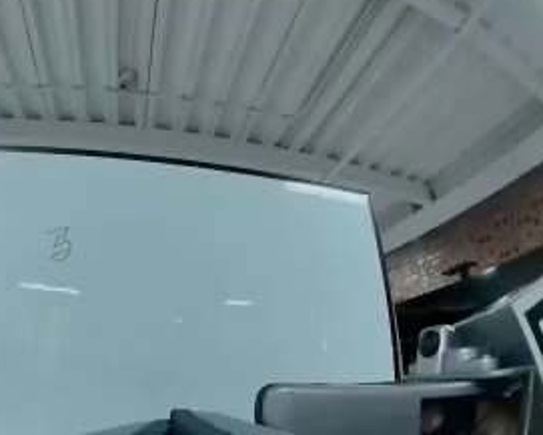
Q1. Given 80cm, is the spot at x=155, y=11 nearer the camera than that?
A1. No.

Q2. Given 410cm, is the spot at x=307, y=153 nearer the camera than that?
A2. Yes.

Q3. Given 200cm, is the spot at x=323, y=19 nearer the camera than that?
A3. Yes.

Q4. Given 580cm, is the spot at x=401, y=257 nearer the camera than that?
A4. Yes.

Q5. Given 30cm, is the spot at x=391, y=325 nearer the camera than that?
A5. No.

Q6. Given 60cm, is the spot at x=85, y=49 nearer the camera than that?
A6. No.

